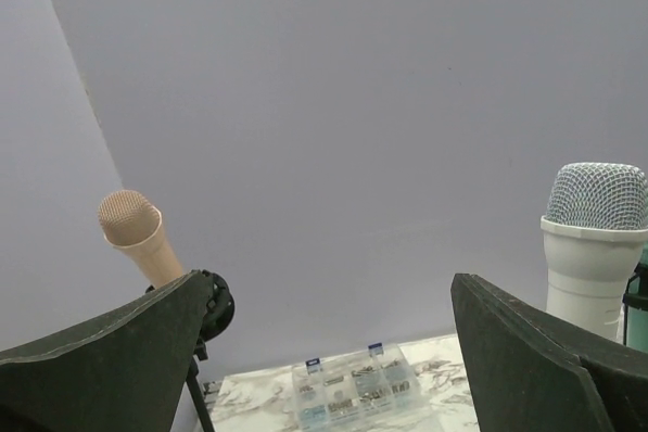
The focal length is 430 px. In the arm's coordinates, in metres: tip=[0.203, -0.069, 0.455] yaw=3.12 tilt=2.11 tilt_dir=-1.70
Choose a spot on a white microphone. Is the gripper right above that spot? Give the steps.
White microphone: at (594, 225)
Going straight down, the gripper lands: below the picture
Error right in the picture ≈ 0.119 m
Error up in the picture ≈ 0.052 m
Picture right, in the arm's axes = (cos(yaw), sin(yaw)) = (cos(3.12), sin(3.12)) = (-1.000, 0.022)
Picture up, in the arm's axes = (-sin(yaw), cos(yaw)) = (-0.022, -1.000)
Move = error right · picture right + error up · picture up = 0.119 · (-1.000, 0.022) + 0.052 · (-0.022, -1.000) = (-0.120, -0.049) m
New position = tip + move = (0.203, -0.069) + (-0.120, -0.049) = (0.083, -0.118) m
Distance to move = √((-0.120)² + (-0.049)²) = 0.130 m
Lined up (within 0.02 m)? 0.130 ≥ 0.02, so no
